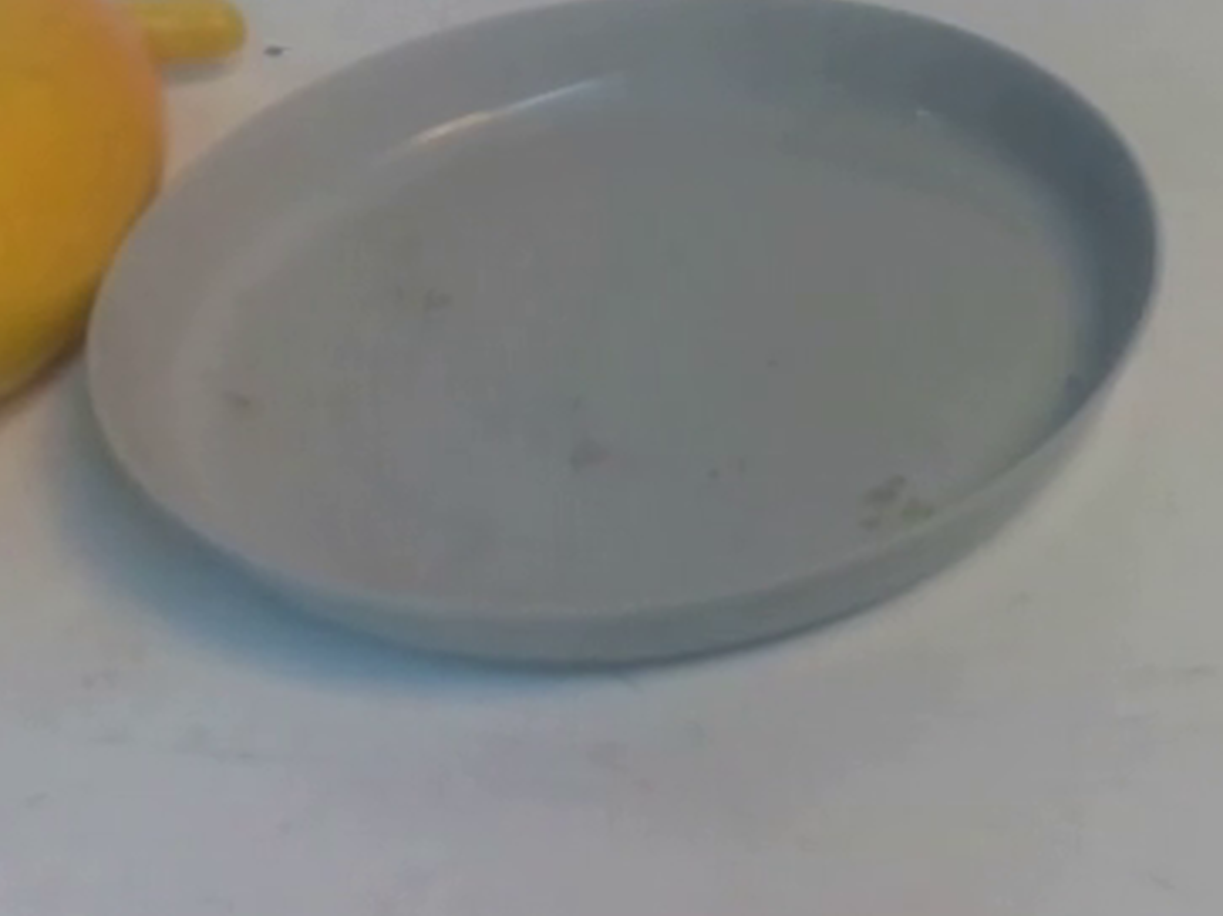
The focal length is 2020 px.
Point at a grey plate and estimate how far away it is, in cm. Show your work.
Pixel: (624, 311)
Edges: (99, 429), (1155, 231)
Span in the image = sqrt((1155 - 99)^2 + (429 - 231)^2) = 1074 px
Real span: about 18.1 cm
Depth = focal length * real span / span in the image = 2020 * 18.1 / 1074 = 34.0 cm
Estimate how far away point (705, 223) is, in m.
0.39
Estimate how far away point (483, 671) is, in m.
0.31
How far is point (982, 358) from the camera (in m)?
0.35
